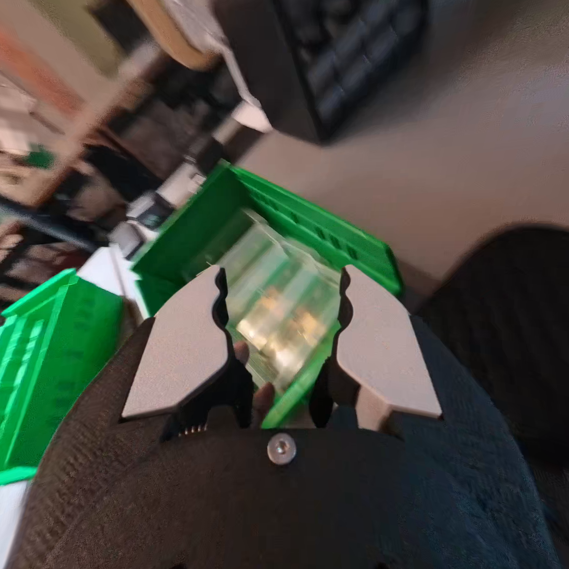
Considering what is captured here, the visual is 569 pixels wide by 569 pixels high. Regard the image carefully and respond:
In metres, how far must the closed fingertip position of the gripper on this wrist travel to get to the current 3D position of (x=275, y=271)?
0.20

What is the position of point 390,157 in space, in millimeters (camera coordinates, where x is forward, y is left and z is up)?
(345, -153, 183)

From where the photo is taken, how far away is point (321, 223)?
24.2 centimetres

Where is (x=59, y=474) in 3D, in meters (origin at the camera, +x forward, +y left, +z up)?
(0.049, 0.046, -0.039)

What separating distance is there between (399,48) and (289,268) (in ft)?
1.37

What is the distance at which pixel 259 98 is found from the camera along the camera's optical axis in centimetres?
44.5

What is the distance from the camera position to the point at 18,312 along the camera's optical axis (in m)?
0.48

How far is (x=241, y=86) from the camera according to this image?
0.52m

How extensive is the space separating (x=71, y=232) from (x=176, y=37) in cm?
51.1

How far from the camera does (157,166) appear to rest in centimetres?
249.0

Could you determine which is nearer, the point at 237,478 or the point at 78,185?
the point at 237,478

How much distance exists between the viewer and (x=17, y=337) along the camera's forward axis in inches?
18.30

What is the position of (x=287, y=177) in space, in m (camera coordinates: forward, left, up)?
(0.431, -0.005, 0.194)

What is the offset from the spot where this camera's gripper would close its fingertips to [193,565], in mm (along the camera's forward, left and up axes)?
(-107, 13, -53)

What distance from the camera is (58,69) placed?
3.10 m

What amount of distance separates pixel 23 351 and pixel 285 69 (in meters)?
0.69

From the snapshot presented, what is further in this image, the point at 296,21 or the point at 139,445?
the point at 296,21

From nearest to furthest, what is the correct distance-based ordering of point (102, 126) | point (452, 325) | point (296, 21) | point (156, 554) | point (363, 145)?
1. point (156, 554)
2. point (452, 325)
3. point (296, 21)
4. point (363, 145)
5. point (102, 126)

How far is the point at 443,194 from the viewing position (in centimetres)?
28.7

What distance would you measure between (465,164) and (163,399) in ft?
1.25

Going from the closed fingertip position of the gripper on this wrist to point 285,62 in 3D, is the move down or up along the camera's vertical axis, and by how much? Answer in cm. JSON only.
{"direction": "up", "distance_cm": 28.5}

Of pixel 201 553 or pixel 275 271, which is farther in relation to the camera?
pixel 275 271

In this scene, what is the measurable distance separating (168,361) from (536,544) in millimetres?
87

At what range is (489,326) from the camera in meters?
0.20

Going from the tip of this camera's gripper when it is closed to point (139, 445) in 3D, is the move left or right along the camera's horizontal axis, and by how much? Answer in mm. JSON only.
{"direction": "left", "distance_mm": 32}

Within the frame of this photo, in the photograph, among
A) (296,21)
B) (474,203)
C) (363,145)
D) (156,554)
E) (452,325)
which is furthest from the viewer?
(363,145)

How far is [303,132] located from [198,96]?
1840 mm
